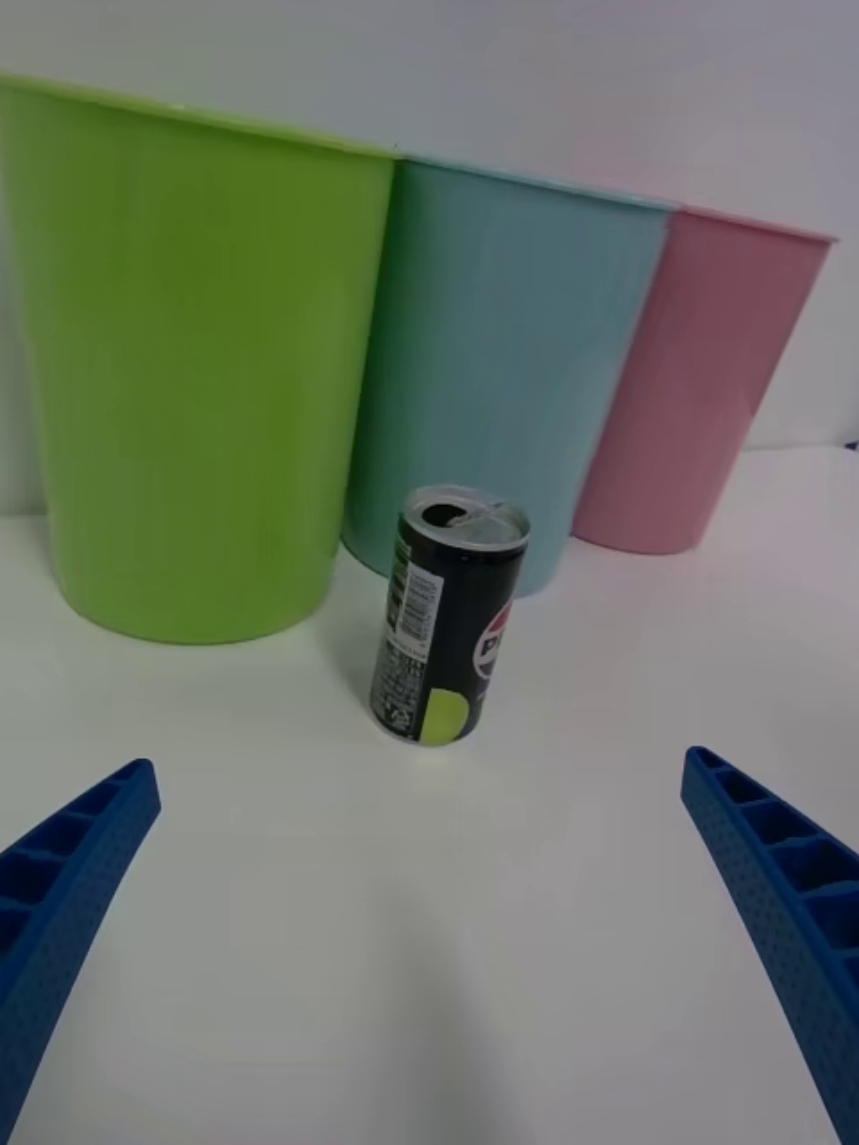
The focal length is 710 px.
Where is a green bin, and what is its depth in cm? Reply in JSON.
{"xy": [197, 340], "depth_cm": 26.5}
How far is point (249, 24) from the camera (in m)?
0.354
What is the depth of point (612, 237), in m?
0.320
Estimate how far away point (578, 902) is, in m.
0.248
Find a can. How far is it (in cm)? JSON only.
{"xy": [455, 569], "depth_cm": 26.2}
